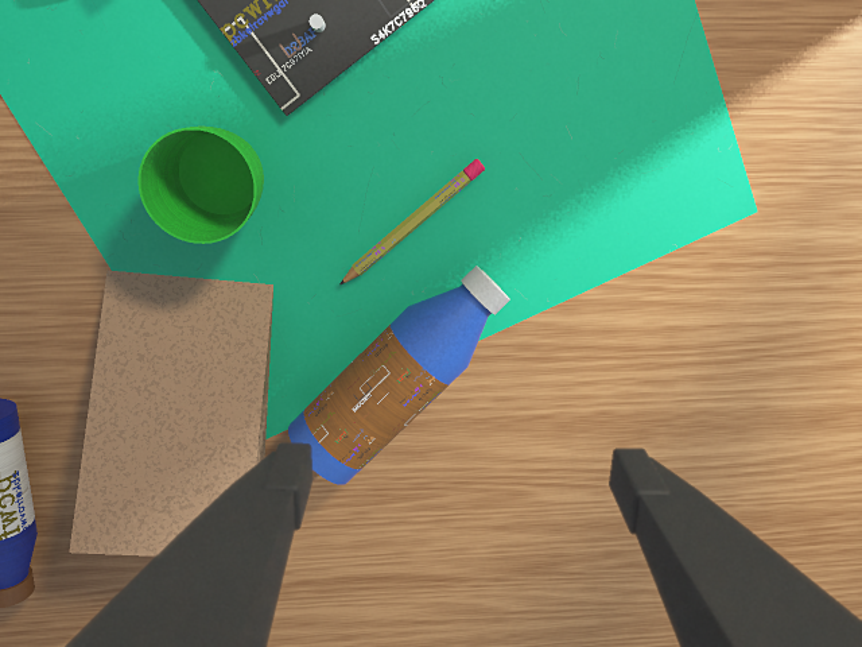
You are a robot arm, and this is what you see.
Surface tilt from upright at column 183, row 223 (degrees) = 3
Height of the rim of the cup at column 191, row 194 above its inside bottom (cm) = 6.2
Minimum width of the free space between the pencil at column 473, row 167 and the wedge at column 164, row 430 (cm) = 4.2
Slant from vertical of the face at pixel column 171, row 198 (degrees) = 5
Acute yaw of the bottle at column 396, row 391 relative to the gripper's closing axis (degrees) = 46
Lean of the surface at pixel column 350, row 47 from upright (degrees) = 90
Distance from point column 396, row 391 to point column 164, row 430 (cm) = 14.4
